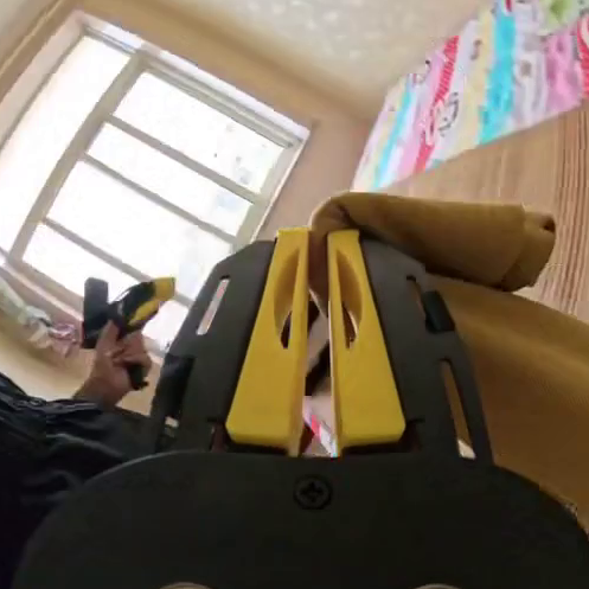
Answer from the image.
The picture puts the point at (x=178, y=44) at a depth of 1.83 m.
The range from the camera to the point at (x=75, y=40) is 1.84 m.
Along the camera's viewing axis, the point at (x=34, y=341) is 1.92 m out.
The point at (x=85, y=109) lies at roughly 1.98 m from the camera.
